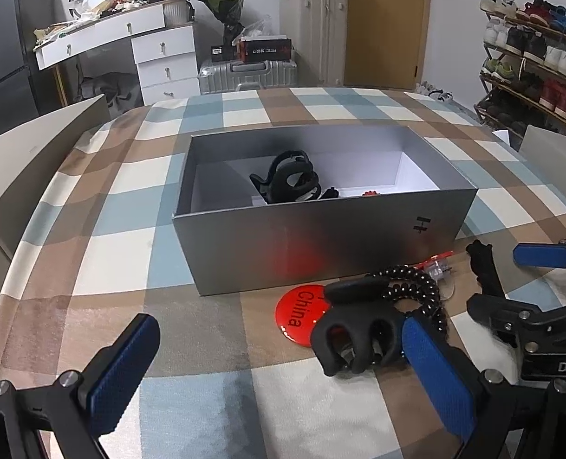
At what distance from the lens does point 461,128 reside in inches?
16.13

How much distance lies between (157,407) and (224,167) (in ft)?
0.57

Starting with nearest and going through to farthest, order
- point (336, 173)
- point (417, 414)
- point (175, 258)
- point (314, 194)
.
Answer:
point (417, 414) < point (175, 258) < point (314, 194) < point (336, 173)

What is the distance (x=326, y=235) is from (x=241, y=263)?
4.9 cm

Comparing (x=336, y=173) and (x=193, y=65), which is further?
(x=193, y=65)

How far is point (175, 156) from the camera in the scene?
0.31 meters

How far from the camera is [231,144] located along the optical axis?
20.6 centimetres

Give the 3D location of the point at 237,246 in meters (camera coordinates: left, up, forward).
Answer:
(0.024, -0.009, 0.147)

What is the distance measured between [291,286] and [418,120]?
0.39m

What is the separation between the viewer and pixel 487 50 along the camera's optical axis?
1.07m

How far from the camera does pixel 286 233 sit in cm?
14.7

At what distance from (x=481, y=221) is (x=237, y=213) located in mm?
233

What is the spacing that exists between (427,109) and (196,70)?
1316mm

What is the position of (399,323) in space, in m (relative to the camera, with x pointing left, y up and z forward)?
(-0.055, -0.044, 0.122)

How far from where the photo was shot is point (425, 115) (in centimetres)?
43.5

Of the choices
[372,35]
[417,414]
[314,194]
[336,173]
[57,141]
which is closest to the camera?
[417,414]

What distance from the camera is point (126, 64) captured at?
149.9 cm

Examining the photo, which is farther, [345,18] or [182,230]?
[345,18]

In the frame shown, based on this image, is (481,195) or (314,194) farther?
(481,195)

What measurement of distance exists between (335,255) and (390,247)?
37 millimetres

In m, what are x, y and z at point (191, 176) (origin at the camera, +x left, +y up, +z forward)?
(0.062, 0.036, 0.184)

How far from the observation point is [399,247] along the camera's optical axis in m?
0.17

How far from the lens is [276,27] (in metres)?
1.56
